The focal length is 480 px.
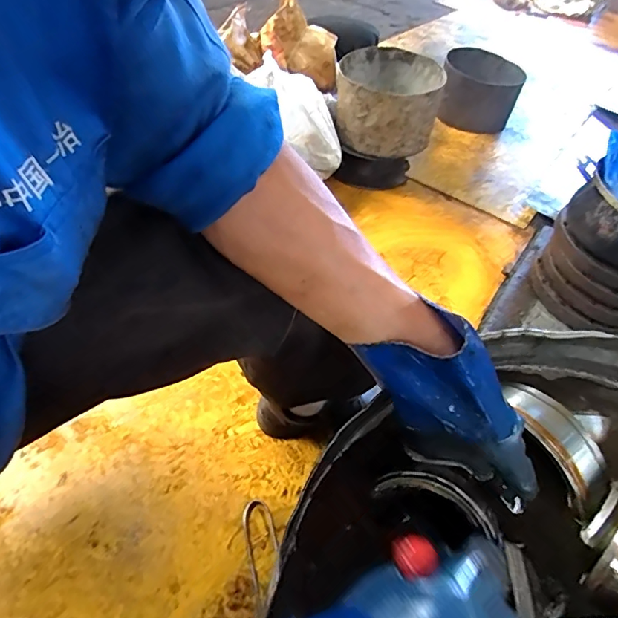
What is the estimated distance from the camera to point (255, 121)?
32.4cm

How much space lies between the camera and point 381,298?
14.78 inches

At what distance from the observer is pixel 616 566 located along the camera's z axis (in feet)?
1.348

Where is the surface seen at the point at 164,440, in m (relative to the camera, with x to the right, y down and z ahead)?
(-0.242, 0.219, 0.820)

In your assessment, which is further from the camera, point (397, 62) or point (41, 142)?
point (397, 62)

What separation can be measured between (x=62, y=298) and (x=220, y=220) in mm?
133

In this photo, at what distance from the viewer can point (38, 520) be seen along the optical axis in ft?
2.403

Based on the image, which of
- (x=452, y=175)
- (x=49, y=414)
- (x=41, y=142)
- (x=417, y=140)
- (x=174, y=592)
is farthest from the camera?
(x=452, y=175)

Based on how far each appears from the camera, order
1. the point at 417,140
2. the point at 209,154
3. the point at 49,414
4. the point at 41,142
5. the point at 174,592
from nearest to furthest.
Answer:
the point at 41,142 → the point at 209,154 → the point at 49,414 → the point at 174,592 → the point at 417,140

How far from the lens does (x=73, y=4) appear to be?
225 mm

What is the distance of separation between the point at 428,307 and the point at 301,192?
0.449 feet

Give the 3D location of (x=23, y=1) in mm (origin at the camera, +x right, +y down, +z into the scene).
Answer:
(-131, -141, 212)

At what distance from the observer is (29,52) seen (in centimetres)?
22.5

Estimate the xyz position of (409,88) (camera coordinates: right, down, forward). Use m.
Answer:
(0.294, -0.649, 1.346)

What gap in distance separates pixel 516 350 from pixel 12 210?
46.4 centimetres

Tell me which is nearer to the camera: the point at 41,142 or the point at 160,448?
the point at 41,142

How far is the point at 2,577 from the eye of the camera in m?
0.681

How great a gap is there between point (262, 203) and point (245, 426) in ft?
1.943

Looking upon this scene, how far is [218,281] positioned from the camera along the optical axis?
417 millimetres

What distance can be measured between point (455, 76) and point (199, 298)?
145.6 cm

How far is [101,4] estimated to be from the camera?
0.231m

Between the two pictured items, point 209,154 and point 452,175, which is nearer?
point 209,154

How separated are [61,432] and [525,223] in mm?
1226
